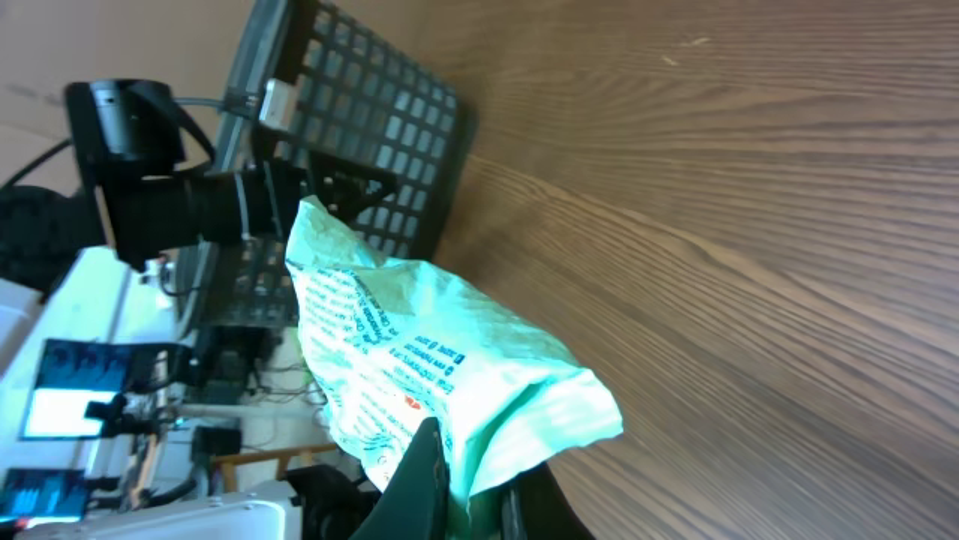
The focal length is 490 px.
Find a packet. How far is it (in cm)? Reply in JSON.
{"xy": [421, 351], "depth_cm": 9.8}
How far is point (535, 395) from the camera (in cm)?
8.1
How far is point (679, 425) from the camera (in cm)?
35.7
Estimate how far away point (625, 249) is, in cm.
43.2
